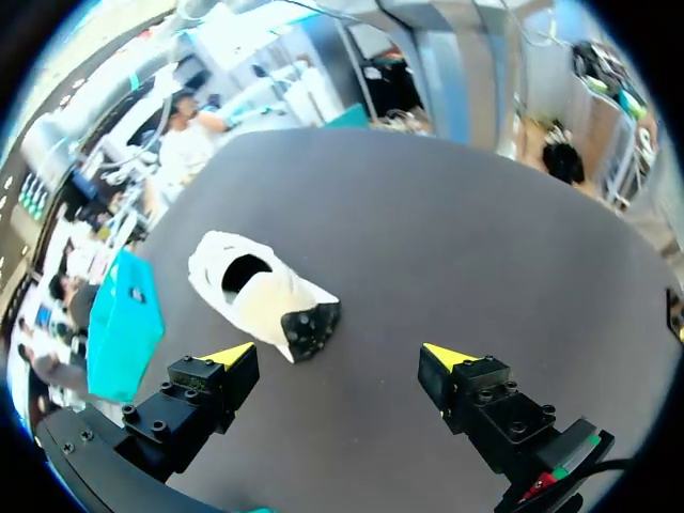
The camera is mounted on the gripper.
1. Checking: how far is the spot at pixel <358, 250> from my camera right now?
~299 mm
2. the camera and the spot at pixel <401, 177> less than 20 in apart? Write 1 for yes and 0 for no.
1
